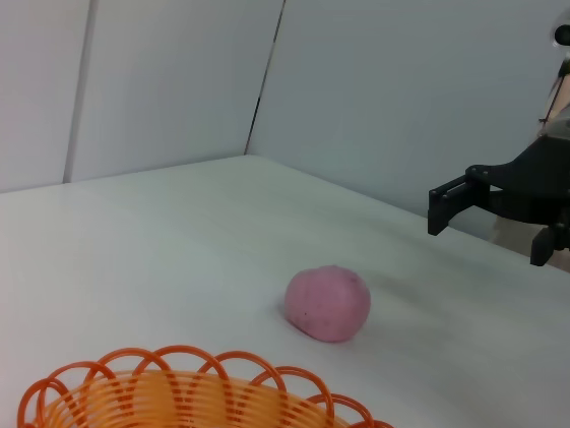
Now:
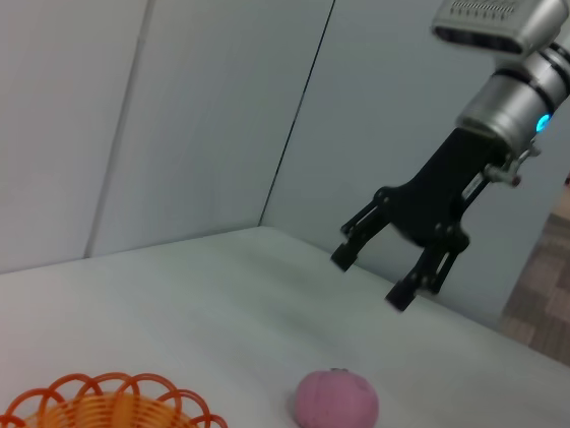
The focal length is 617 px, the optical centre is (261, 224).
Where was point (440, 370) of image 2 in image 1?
[433, 275]
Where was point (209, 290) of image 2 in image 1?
[196, 210]
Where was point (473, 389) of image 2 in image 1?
[468, 291]
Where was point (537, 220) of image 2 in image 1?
[528, 124]
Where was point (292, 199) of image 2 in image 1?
[277, 125]
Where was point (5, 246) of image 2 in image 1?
out of view
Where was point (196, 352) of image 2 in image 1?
[184, 263]
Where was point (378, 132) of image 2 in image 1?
[362, 46]
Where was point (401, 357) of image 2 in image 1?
[394, 265]
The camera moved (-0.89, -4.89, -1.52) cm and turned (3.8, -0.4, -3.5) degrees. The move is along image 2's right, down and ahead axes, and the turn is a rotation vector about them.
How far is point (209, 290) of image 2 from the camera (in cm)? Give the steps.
Same point in image 1: (196, 210)
Lens distortion: small
Corrected for the turn = (196, 210) rotated by (-3.8, 0.4, 3.5) degrees = (200, 247)
Shift in y = 247 − 290 = -43 px
Pixels from centre = 247 − 224 = 23 px
Depth = (focal length × move down − pixels from centre × move ahead) ÷ shift = (617 × (-4.89) − 23 × (-1.52)) ÷ (-43) = (-3017.13 − (-34.96)) ÷ (-43) = -2982.17 ÷ (-43) = 69.4 cm
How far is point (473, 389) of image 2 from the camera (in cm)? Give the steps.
Same point in image 1: (468, 291)
Lens distortion: small
Corrected for the turn = (468, 291) rotated by (-3.8, 0.4, 3.5) degrees = (469, 346)
Shift in y = 346 − 389 = -43 px
Pixels from centre = 346 − 224 = 122 px
Depth = (focal length × move down − pixels from centre × move ahead) ÷ shift = (617 × (-4.89) − 122 × (-1.52)) ÷ (-43) = (-3017.13 − (-185.44)) ÷ (-43) = -2831.69 ÷ (-43) = 65.9 cm
